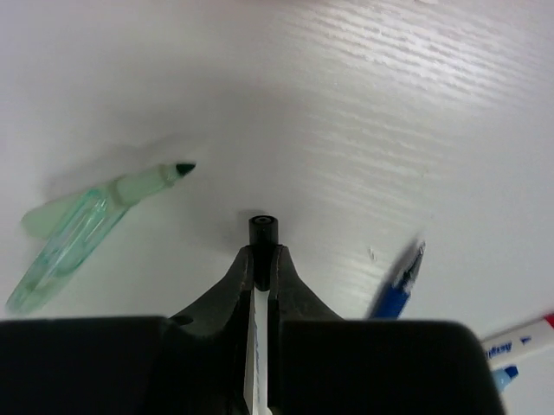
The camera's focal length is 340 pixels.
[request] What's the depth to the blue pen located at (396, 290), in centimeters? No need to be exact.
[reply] about 17 cm
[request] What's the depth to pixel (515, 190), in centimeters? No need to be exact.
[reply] about 15 cm
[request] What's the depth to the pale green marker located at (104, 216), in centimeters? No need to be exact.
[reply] about 16 cm
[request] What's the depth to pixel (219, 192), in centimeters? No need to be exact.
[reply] about 16 cm
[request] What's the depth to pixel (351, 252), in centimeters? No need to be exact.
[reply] about 16 cm
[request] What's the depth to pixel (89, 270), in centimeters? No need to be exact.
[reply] about 17 cm
